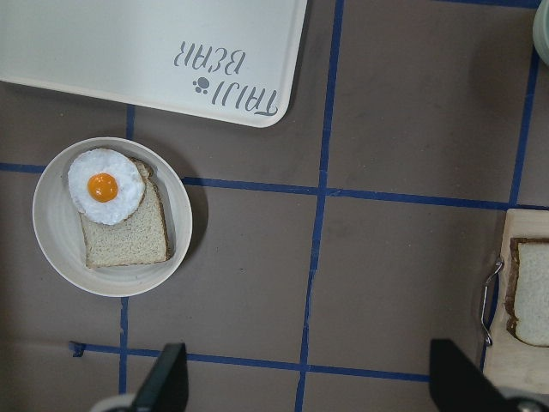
1. Between the bread at 527,299 and the fried egg at 105,180, what's the distance? A rough figure will do.
Roughly 21 inches in a straight line.
2. From where this photo was taken, how far away is the fried egg? A rough figure will do.
19 inches or so.
3. gripper aperture needed for the fried egg? A rough figure will do.
Best guess: 4 inches.
